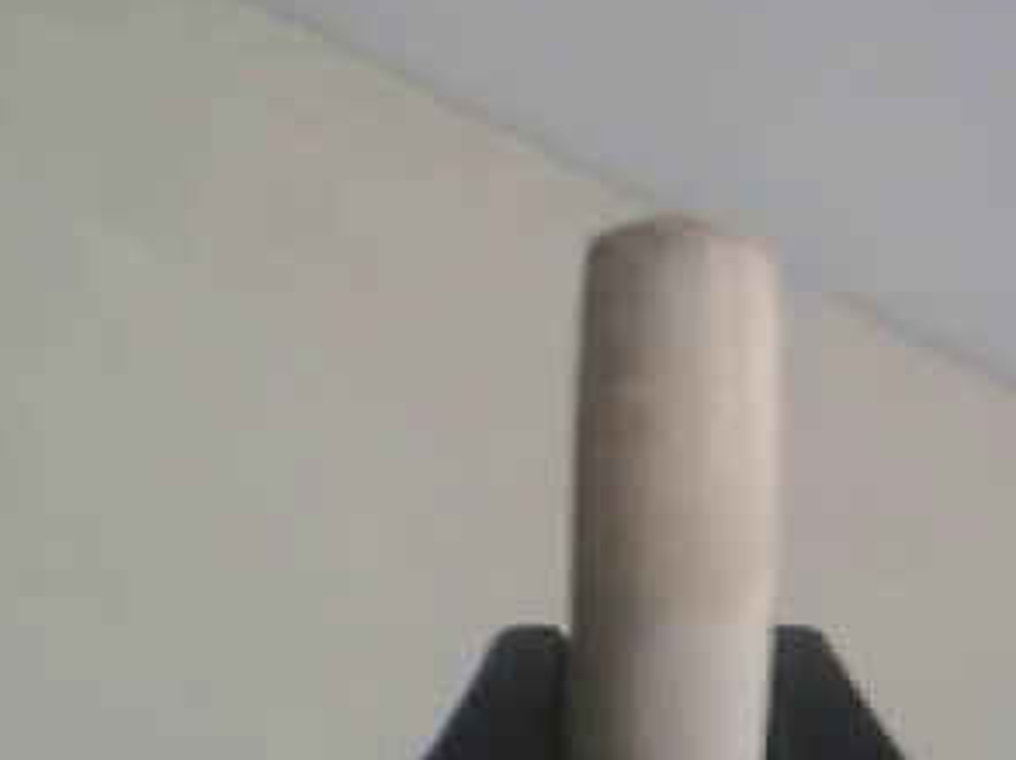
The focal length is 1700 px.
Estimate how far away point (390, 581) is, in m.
0.369
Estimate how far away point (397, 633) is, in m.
0.360
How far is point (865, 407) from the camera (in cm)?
46.4
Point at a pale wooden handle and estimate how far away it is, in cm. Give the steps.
Position in the image: (674, 518)
Edge pixels: (571, 697), (768, 704)
Size in pixels = sqrt((768 - 571)^2 + (704 - 697)^2) = 197 px
Physical size: about 1.1 cm
Distance = focal length * physical size / size in pixels = 1700 * 1.1 / 197 = 9.5 cm
